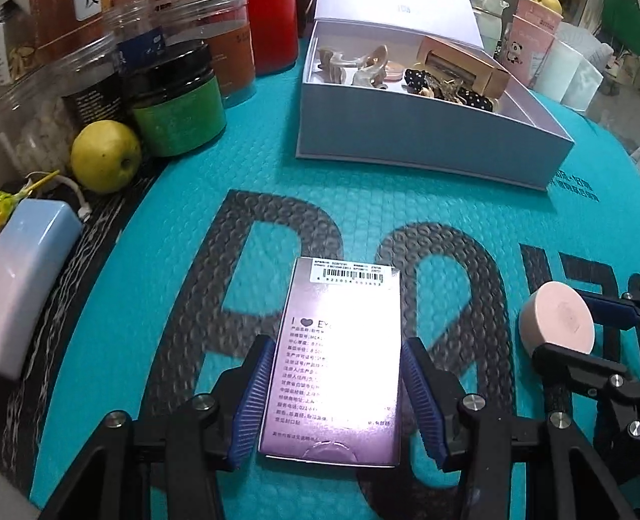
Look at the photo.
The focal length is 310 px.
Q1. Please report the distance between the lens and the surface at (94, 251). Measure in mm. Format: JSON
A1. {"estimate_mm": 163}

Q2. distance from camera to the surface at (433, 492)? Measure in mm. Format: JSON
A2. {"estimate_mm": 96}

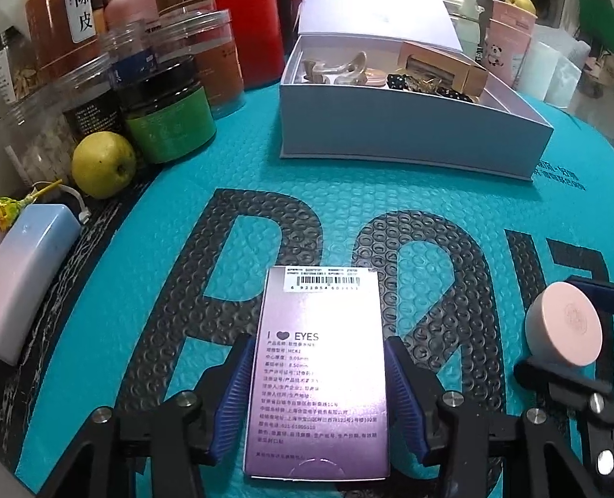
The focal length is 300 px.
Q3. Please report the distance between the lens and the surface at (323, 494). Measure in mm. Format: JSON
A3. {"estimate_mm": 82}

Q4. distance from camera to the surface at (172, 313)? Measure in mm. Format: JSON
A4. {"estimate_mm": 135}

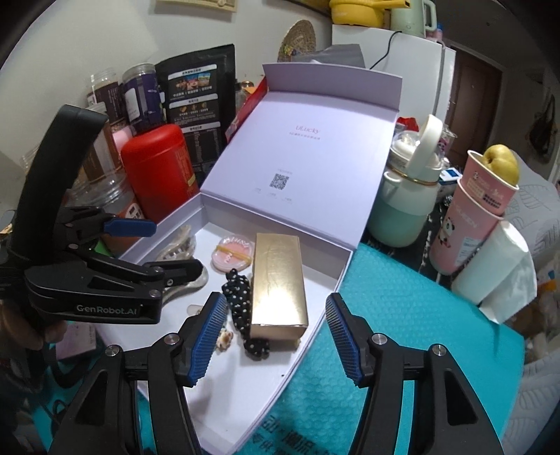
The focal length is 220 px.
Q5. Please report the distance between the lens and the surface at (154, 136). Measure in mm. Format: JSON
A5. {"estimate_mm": 230}

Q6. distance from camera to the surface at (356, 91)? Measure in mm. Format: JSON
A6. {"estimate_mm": 246}

